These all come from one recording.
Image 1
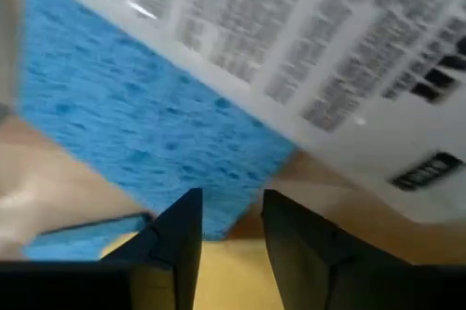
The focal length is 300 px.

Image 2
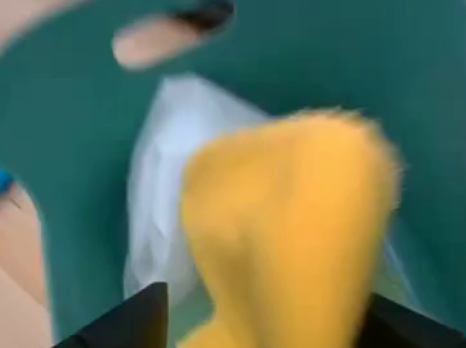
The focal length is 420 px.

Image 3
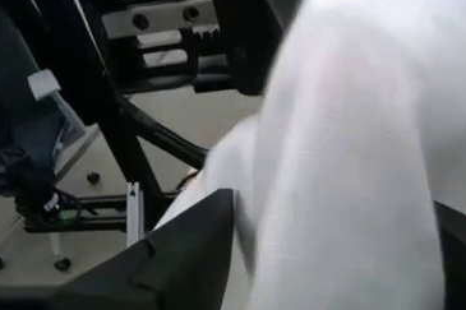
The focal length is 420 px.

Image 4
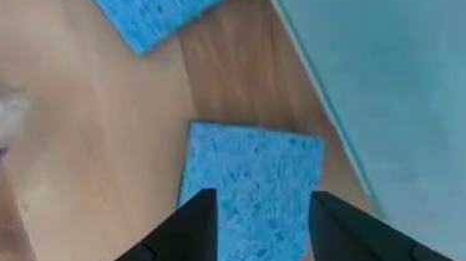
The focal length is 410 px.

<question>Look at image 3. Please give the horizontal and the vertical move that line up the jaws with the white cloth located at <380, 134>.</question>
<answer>0.4 inches to the right; 1.1 inches up</answer>
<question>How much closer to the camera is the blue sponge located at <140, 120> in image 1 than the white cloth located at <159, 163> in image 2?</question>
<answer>3.3 inches</answer>
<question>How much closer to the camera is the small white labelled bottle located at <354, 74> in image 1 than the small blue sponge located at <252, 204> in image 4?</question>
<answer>4.8 inches</answer>
